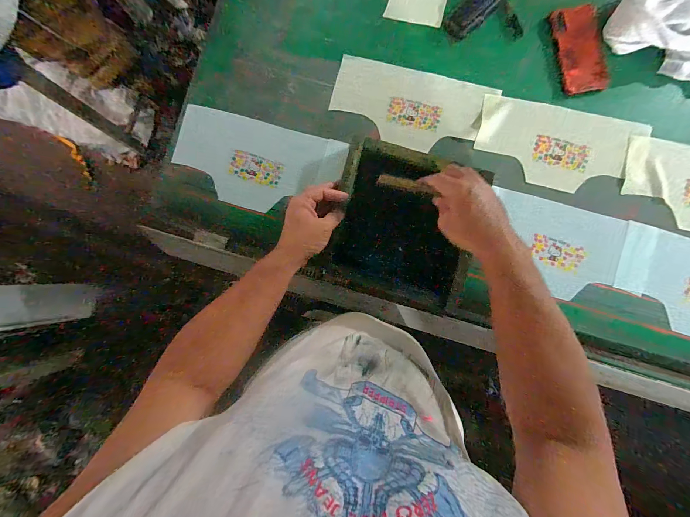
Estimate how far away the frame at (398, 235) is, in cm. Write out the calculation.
Opposite edges: (424, 152), (384, 297)
Physical size: about 25.5 cm
Size in the image = sqrt((424 - 384)^2 + (297 - 152)^2) = 150 px
Focal length: about 290 px
Distance from the camera = focal length * physical size / size in the image = 290 * 25.5 / 150 = 49.3 cm
